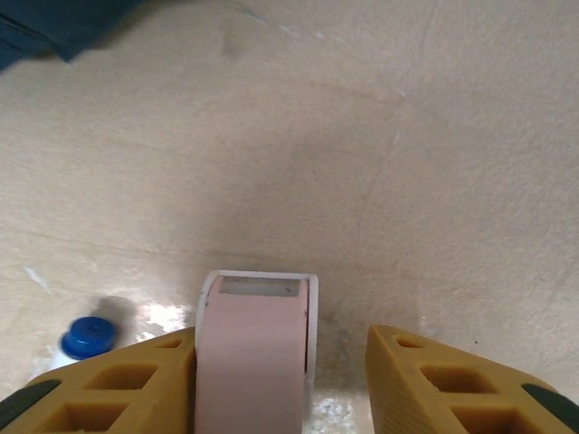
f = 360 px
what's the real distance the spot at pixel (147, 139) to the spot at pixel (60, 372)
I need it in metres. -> 0.059m
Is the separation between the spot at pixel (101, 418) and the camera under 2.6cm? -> No
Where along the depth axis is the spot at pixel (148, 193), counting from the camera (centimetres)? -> 9.9cm
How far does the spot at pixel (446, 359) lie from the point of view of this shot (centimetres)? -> 7.3cm
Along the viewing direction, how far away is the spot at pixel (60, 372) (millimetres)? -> 68mm
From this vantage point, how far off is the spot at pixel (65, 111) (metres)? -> 0.097m
